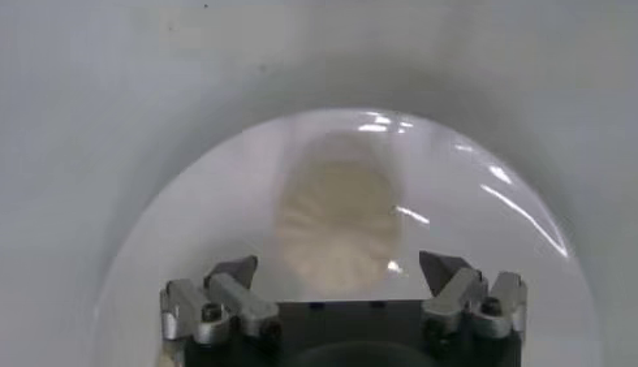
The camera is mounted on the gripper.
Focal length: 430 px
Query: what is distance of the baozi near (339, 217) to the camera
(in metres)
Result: approximately 0.292 m
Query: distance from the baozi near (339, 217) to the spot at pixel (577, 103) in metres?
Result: approximately 0.200 m
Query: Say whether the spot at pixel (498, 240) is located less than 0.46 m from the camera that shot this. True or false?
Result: true
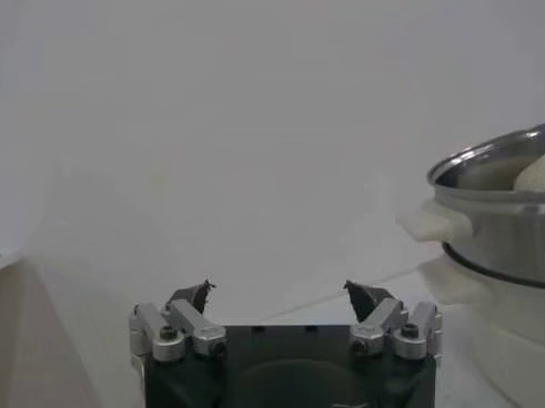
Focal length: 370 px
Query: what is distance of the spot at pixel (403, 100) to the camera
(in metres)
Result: approximately 0.622 m
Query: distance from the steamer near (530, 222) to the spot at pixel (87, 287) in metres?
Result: approximately 0.637 m
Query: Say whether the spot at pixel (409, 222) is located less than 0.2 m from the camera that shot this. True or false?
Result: false
